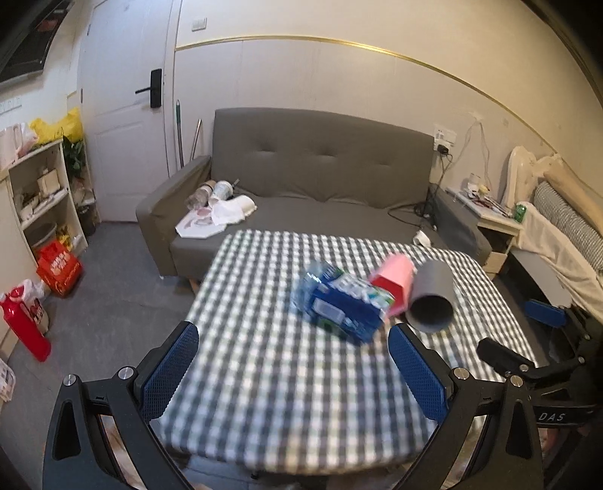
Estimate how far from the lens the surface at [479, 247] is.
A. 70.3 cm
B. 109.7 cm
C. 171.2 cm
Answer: A
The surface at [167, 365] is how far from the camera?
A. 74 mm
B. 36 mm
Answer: A
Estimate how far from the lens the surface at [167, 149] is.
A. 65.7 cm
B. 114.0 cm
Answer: B
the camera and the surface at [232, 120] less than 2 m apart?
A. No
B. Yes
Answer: B
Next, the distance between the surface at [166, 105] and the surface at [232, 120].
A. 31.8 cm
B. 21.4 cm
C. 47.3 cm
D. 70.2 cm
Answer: C
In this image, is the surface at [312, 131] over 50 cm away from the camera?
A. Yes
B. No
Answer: A
